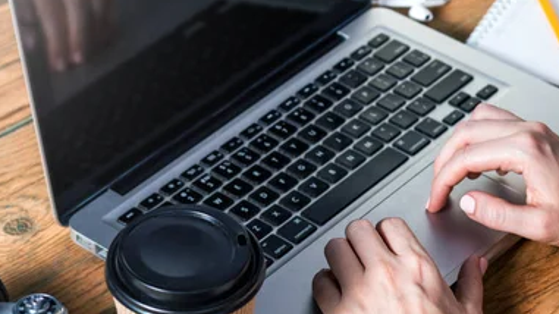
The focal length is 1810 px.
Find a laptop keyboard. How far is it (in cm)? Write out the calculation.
Location: (324, 143)
Edges: (122, 222), (465, 72)
Size in pixels = sqrt((465 - 122)**2 + (222 - 72)**2) = 374 px
Real size ~ 26.1 cm
Distance = focal length * real size / size in pixels = 1810 * 26.1 / 374 = 126.3 cm
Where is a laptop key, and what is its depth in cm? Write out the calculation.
Location: (354, 187)
Edges: (307, 219), (402, 153)
Size in pixels = sqrt((402 - 307)**2 + (219 - 153)**2) = 116 px
Real size ~ 7.9 cm
Distance = focal length * real size / size in pixels = 1810 * 7.9 / 116 = 123.3 cm
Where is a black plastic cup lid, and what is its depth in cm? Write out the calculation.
Location: (185, 264)
Edges: (106, 267), (263, 263)
Size in pixels = sqrt((263 - 106)**2 + (267 - 263)**2) = 157 px
Real size ~ 8.8 cm
Distance = focal length * real size / size in pixels = 1810 * 8.8 / 157 = 101.5 cm
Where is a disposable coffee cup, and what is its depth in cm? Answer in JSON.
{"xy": [185, 311], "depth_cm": 99.8}
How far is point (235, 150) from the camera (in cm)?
124.9
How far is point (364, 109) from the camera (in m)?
1.292
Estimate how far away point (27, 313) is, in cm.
101.9
